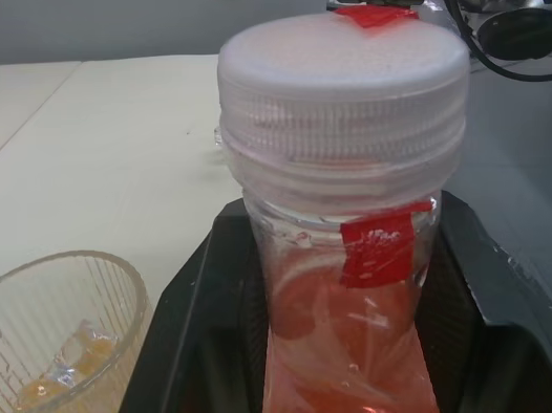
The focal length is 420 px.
Input: What displacement of the white cap seen at [366, 114], in camera-frame left/right, up/down and forward/back, would make it coincide with the bottle seen at [334, 221]? Report lengths in metres. Use signs: + is right and down and forward. Format: JSON
Output: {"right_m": -0.003, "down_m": 0.014, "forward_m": 0.006}
Input: Is the white cap seen at [366, 114] slimmer than 0.02 m? Format: JSON
Output: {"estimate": false}
